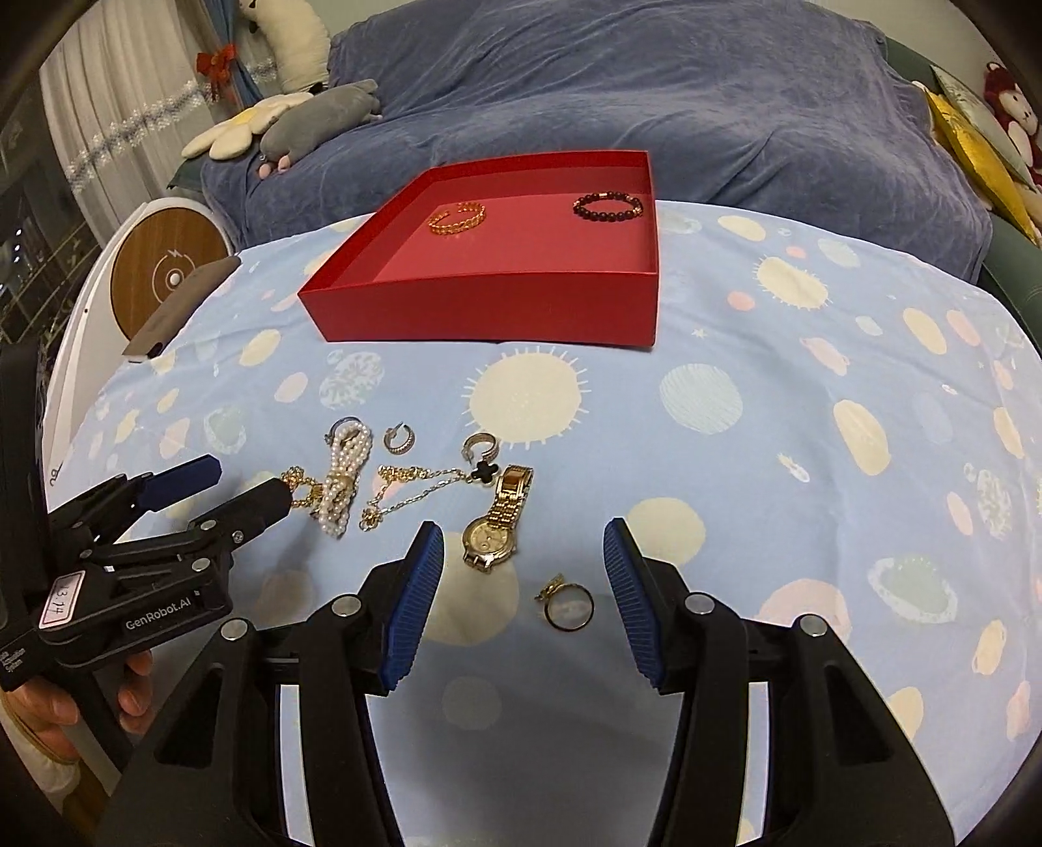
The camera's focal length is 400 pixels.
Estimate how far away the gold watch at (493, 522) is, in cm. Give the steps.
Physical span ~ 4.9 cm
Edges: (481, 571), (507, 466)
Apparent span = sqrt((507 - 481)**2 + (571 - 466)**2) = 108 px
Depth = focal length * physical span / apparent span = 400 * 4.9 / 108 = 18.1 cm
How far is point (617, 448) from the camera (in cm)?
18.9
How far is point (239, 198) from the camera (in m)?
0.879
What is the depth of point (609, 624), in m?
0.141
